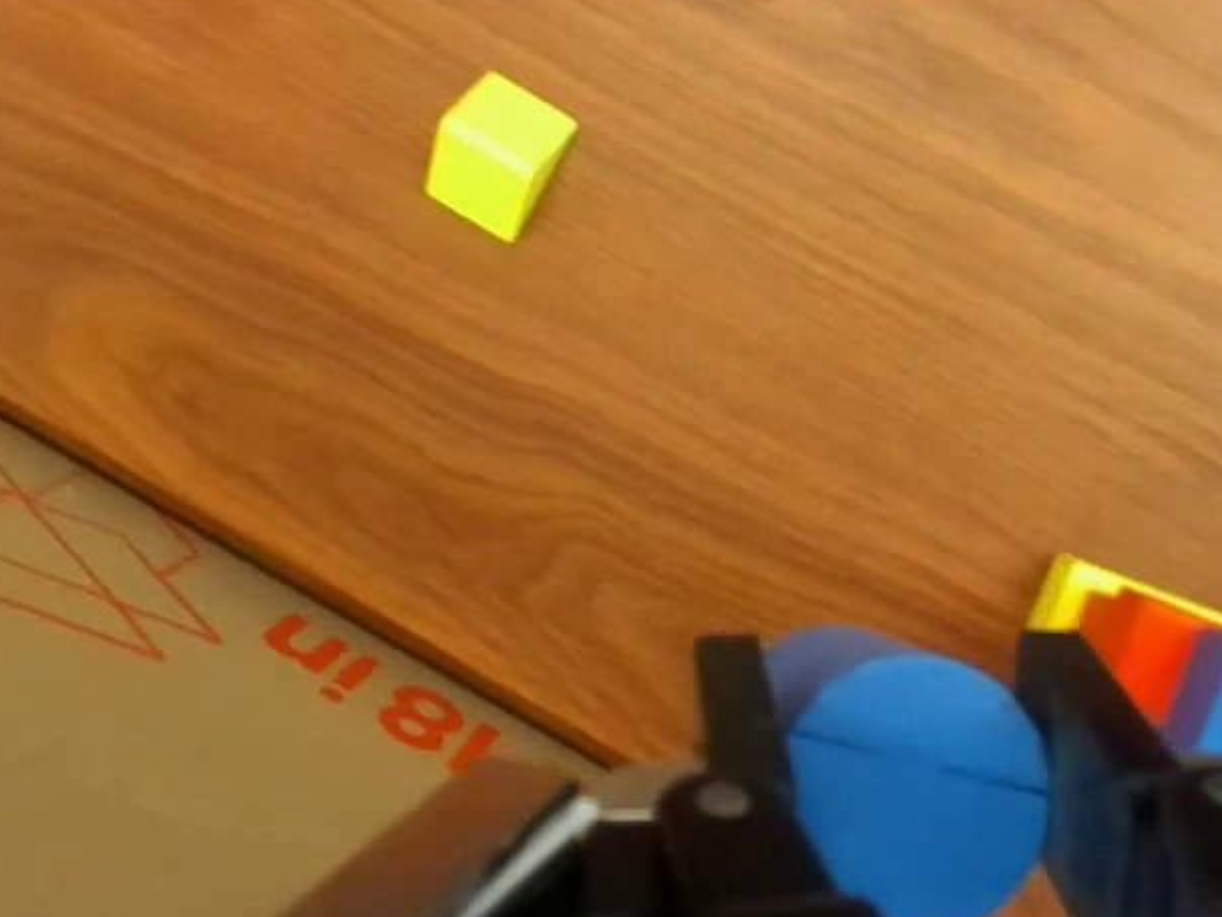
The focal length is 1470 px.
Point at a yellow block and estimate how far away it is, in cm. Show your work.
Pixel: (505, 129)
Opposite edges: (459, 214), (530, 92)
Size in pixels = √((530 − 459)² + (214 − 92)²) = 141 px
Actual size ≈ 3.9 cm
Distance = focal length × actual size ÷ size in pixels = 1470 × 3.9 ÷ 141 = 40.7 cm
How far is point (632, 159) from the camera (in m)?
0.42
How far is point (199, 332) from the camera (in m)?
0.44
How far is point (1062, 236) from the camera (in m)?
0.41
